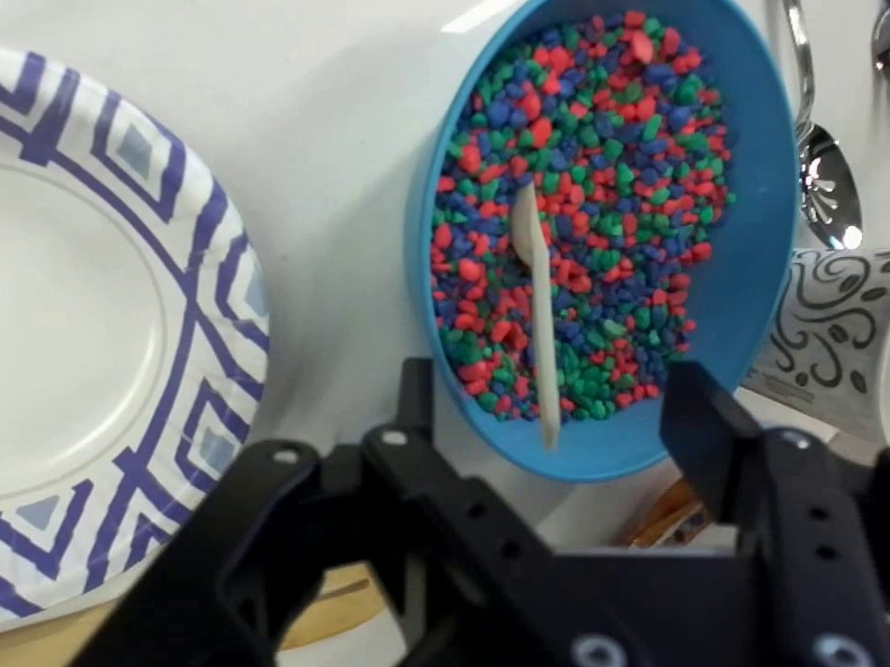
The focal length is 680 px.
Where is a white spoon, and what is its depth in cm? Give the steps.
Pixel: (544, 325)
Opposite edges: (521, 187), (559, 432)
Size in pixels = √((559 - 521)² + (432 - 187)²) = 248 px
Physical size ≈ 9.0 cm
Distance = focal length × physical size / size in pixels = 680 × 9.0 / 248 = 24.7 cm
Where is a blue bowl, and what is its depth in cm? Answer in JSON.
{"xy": [755, 204], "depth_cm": 27.9}
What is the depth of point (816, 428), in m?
0.445
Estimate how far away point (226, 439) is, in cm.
20.3
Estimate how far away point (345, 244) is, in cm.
24.7
